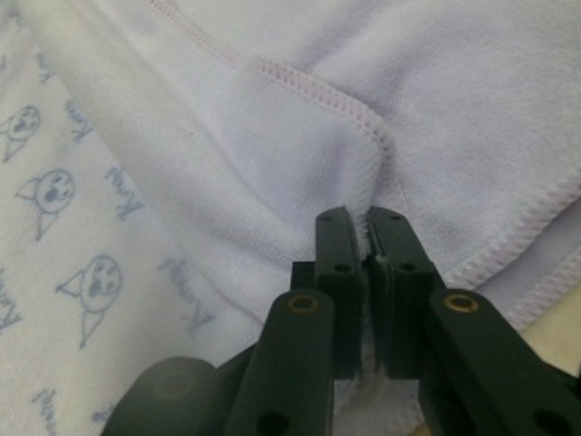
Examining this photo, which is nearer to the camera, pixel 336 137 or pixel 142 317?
pixel 336 137

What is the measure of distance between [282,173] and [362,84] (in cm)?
4.8

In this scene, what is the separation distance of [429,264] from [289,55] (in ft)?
0.400

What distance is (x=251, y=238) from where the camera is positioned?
0.124 m

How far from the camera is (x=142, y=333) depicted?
0.487 feet

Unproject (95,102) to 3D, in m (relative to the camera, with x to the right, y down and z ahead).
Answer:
(-0.089, -0.053, 0.187)

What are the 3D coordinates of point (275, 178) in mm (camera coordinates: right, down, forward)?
(-5, -13, 130)

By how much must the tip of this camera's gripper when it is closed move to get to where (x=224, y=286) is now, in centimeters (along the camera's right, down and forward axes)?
(-3.9, 1.3, 1.7)

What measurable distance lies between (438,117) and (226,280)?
0.289 ft

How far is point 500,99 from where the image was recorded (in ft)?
0.394

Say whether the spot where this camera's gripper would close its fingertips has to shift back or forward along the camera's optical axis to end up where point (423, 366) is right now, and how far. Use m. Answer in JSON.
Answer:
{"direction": "back", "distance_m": 0.035}

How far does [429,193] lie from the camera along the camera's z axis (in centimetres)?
11.7

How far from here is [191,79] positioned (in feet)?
0.577

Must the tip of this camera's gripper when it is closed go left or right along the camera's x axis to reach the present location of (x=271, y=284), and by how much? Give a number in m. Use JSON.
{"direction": "left", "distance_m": 0.023}

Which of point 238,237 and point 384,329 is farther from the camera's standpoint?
point 238,237

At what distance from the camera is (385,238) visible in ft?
0.288

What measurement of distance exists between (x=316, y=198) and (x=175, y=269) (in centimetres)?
6.6

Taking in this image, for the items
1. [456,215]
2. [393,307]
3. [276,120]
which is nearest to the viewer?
[393,307]

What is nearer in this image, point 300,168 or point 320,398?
point 320,398

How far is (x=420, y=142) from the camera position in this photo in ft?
0.416

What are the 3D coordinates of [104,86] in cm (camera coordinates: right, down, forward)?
(-8.5, -6.1, 18.7)

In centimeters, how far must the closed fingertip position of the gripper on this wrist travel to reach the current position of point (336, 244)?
2.6

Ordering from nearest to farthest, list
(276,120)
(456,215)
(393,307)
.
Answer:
(393,307) < (456,215) < (276,120)

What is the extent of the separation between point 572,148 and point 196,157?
0.120m

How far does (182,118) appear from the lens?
16.7 cm

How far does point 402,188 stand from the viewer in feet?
0.405
